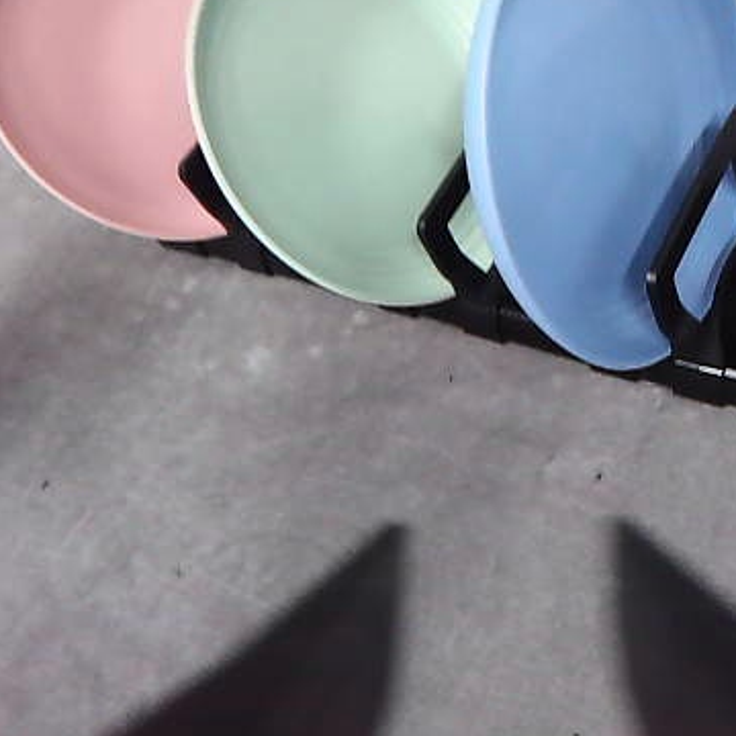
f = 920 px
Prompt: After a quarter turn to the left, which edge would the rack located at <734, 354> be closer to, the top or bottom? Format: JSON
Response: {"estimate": "top"}

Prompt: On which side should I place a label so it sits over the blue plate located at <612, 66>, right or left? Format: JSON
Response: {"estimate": "right"}

